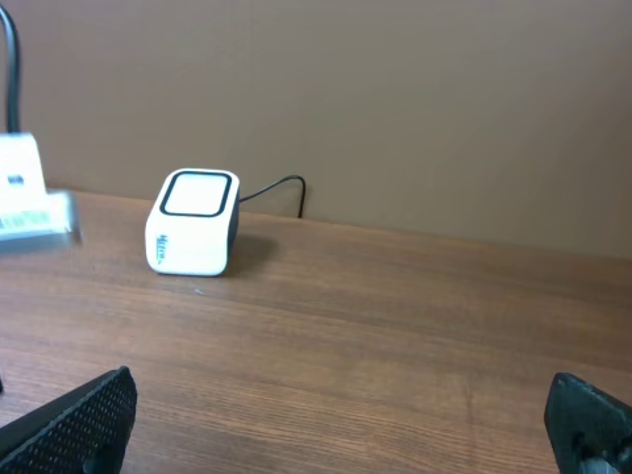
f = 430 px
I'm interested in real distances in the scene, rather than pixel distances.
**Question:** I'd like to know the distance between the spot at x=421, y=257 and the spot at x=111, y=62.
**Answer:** Approx. 508 mm.

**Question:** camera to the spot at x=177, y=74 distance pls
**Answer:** Approx. 599 mm.

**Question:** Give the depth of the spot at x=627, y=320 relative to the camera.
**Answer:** Approx. 453 mm.

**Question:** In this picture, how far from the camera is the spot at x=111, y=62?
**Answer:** Approx. 610 mm.

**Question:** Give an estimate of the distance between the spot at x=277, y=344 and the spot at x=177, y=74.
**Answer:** Approx. 413 mm.

